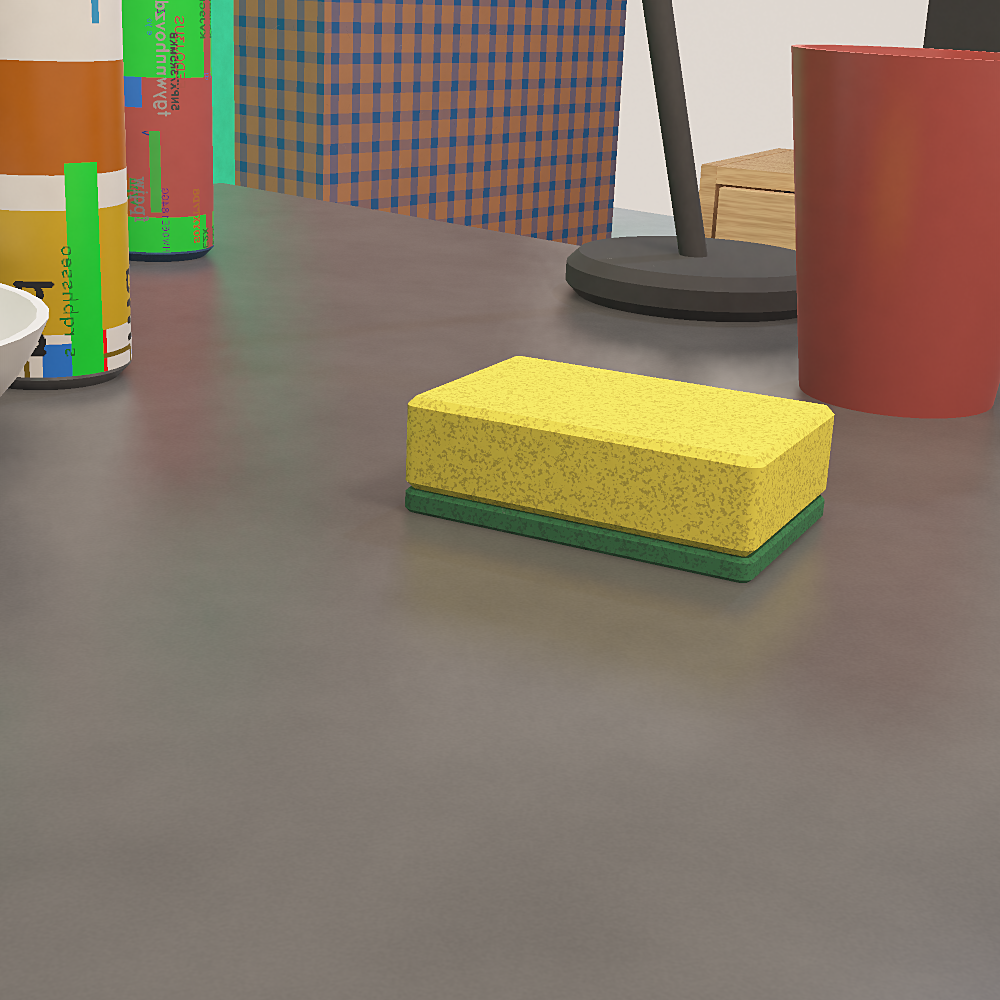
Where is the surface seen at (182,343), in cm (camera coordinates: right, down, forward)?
(-11.2, -5.5, 55.5)

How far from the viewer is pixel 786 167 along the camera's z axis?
1607 millimetres

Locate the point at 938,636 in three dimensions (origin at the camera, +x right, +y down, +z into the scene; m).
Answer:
(0.092, 0.029, 0.330)

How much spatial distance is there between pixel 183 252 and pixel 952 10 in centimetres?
142.0

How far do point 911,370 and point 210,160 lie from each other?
1.163 feet

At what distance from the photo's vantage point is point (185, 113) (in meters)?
0.69

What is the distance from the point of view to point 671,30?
64.4 cm

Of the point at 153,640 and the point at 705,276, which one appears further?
the point at 705,276

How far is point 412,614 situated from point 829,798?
0.10 m

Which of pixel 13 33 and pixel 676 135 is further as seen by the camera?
pixel 676 135

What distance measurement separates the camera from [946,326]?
0.49m

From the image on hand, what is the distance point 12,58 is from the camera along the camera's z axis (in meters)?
0.45

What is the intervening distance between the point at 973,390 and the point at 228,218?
0.46 m

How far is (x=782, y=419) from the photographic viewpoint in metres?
0.38

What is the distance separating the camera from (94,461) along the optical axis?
420 mm

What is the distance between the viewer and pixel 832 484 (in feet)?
1.41

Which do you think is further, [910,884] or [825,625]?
[825,625]
